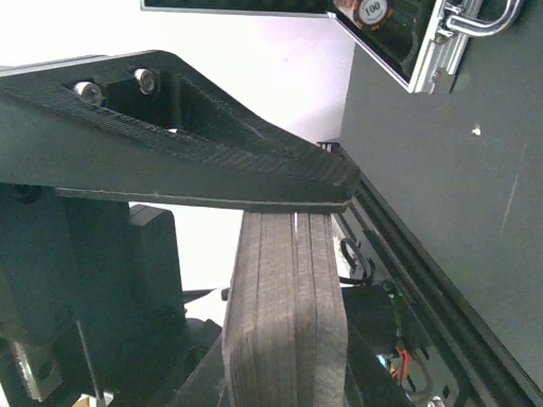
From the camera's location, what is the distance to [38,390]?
0.380 feet

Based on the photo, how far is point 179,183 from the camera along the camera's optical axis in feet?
0.28

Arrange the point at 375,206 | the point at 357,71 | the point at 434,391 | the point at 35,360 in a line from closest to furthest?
1. the point at 35,360
2. the point at 434,391
3. the point at 375,206
4. the point at 357,71

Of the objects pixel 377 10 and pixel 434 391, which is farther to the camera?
pixel 377 10

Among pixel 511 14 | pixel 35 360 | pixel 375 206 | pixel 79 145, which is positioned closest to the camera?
pixel 79 145

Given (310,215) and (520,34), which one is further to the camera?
(520,34)

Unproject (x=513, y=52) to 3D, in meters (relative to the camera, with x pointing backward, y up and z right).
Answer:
(-0.247, 0.092, 0.147)

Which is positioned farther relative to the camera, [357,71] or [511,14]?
[357,71]

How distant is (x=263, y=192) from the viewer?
8.4cm

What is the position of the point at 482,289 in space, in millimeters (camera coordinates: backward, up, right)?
(-280, -59, 144)

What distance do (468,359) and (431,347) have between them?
3.3 centimetres

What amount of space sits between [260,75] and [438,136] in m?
0.29

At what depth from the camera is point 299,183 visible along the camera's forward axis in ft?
0.27

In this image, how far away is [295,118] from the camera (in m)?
0.59

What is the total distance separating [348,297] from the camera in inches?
14.48

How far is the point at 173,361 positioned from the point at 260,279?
0.263 ft

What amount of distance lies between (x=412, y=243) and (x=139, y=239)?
0.972 ft

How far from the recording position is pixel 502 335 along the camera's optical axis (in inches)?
10.30

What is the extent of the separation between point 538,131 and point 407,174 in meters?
0.15

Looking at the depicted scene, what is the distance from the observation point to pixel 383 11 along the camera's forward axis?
380 mm

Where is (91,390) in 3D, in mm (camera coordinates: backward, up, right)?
(-115, -52, -50)

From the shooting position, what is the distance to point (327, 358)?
5.6cm

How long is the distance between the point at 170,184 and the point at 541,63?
0.777 ft
